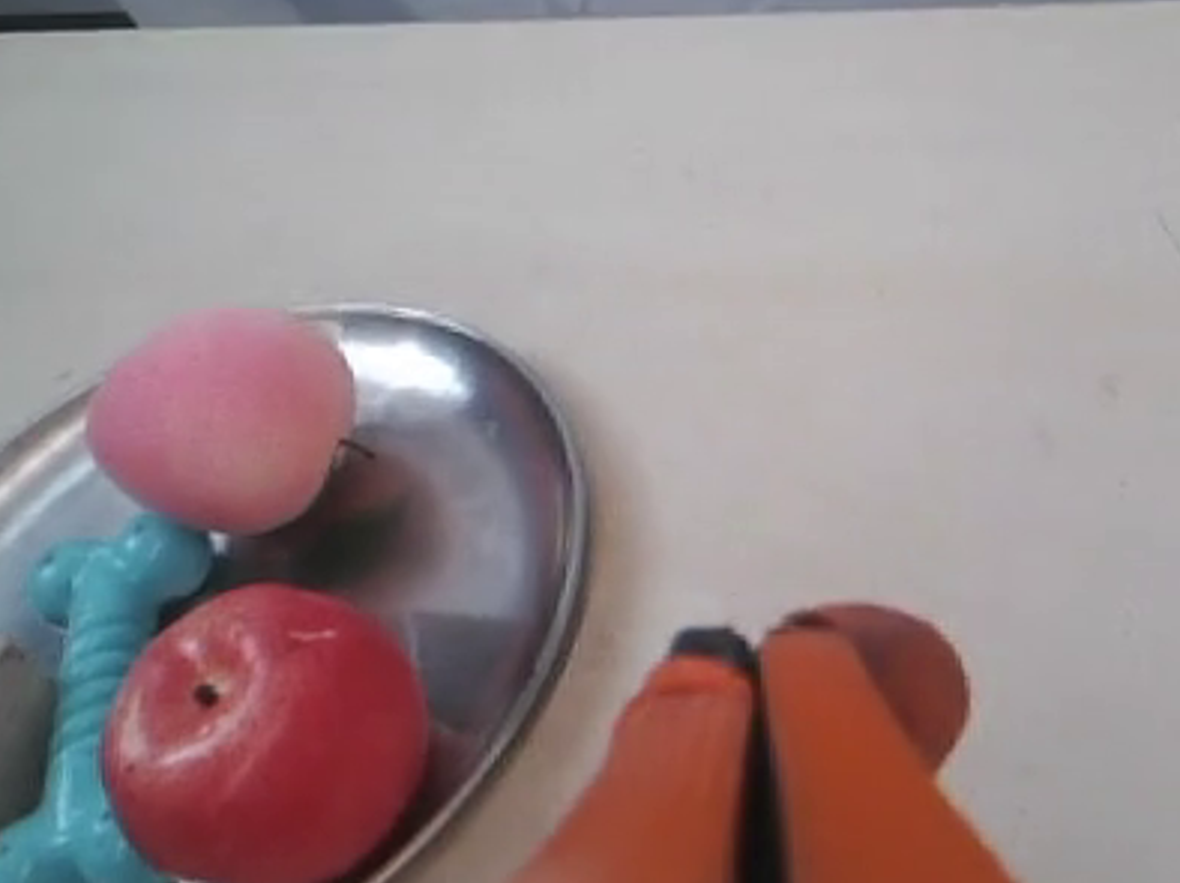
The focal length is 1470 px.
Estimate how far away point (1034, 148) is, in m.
0.576
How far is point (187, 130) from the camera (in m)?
0.747
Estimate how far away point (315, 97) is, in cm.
73.8
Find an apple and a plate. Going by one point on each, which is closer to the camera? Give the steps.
Apple: at (268, 734), depth ≈ 36.9 cm
Plate: at (474, 567), depth ≈ 48.6 cm
Compare the depths: 36.9 < 48.6
Closer: apple
